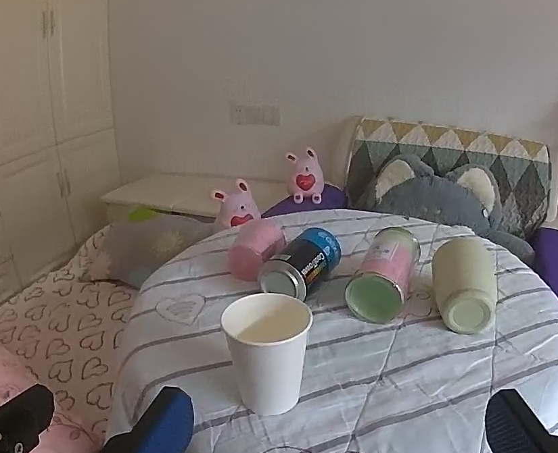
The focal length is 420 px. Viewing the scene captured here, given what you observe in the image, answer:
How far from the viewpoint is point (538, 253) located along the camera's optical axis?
0.930 m

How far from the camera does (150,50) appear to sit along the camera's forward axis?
1.936m

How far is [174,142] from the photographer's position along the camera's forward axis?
6.746 feet

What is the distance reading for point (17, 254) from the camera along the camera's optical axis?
5.866 ft

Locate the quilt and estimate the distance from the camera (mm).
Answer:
[412, 395], 338 mm

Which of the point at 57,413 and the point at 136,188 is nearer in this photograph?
the point at 57,413

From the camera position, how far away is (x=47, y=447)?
605mm

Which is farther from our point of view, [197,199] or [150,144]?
[150,144]

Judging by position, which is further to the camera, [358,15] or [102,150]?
[102,150]

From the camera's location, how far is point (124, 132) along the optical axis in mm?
2206

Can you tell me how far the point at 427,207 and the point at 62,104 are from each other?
1822mm

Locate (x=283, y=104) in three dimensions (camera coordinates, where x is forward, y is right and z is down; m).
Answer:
(1.691, 0.007, -0.510)

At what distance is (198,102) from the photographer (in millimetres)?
1901

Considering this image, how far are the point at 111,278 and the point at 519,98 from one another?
5.156 feet

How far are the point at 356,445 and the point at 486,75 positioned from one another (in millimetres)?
1352

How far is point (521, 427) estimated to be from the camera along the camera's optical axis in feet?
0.259

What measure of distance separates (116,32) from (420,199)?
185.4 cm

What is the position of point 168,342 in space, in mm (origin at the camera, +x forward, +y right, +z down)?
(436, -124, 124)
